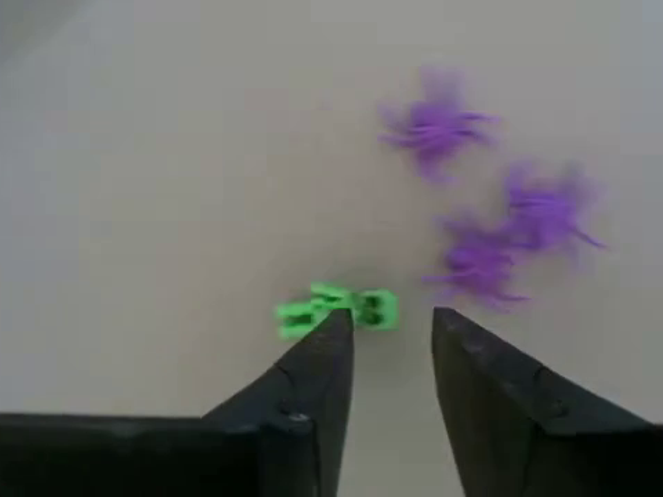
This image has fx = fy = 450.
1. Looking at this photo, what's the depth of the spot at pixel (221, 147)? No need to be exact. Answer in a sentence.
The spot at pixel (221, 147) sits 140 millimetres from the camera.
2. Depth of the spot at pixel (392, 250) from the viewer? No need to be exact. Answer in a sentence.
The spot at pixel (392, 250) sits 133 millimetres from the camera.
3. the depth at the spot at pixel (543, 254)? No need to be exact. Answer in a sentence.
The distance from the camera to the spot at pixel (543, 254) comes out to 128 millimetres.
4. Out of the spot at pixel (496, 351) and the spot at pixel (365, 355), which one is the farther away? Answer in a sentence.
Looking at the spot at pixel (496, 351) and the spot at pixel (365, 355), the one further back is the spot at pixel (365, 355).
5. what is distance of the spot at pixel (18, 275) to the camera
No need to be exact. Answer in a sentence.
Along the camera's viewing axis, the spot at pixel (18, 275) is 146 millimetres out.
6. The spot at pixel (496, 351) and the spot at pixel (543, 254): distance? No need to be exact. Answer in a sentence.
Going straight from the spot at pixel (496, 351) to the spot at pixel (543, 254) covers 60 millimetres.
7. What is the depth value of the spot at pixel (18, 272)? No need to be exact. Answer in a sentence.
Along the camera's viewing axis, the spot at pixel (18, 272) is 147 millimetres out.
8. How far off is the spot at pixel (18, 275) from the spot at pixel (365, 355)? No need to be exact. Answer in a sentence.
Taking depth into account, the spot at pixel (365, 355) and the spot at pixel (18, 275) are 116 millimetres apart.
